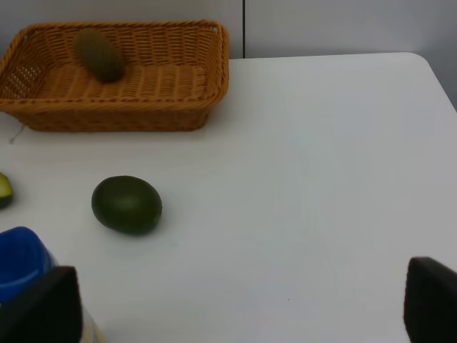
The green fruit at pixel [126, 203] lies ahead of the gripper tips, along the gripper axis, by 0.29 m.
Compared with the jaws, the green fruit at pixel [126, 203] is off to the left.
